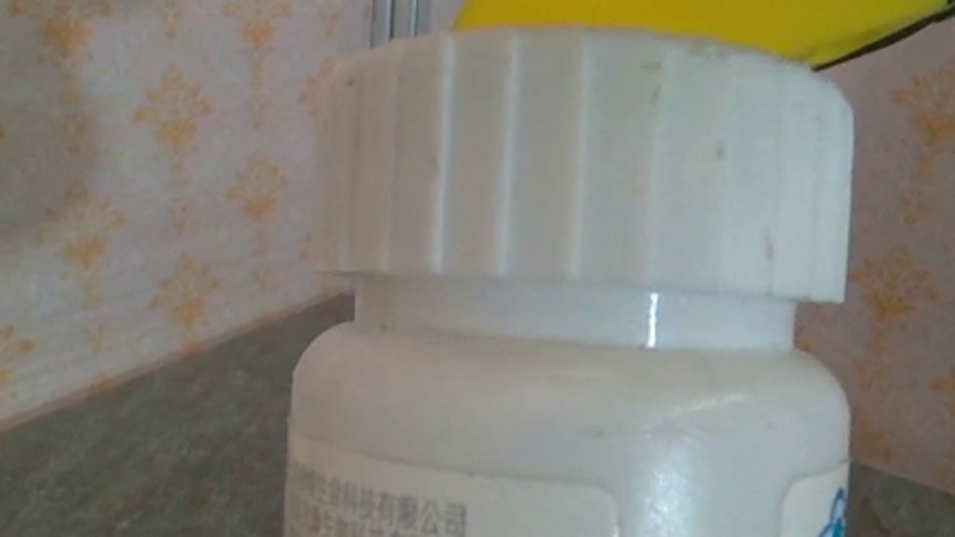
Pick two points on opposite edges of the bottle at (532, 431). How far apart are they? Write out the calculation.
Physical size ≈ 4.2 cm
Edge pixels: (289, 425), (849, 440)
Size in the image = √((849 - 289)² + (440 - 425)²) = 560 px
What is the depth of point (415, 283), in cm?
6.0
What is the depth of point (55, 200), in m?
0.491
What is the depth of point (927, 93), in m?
0.543
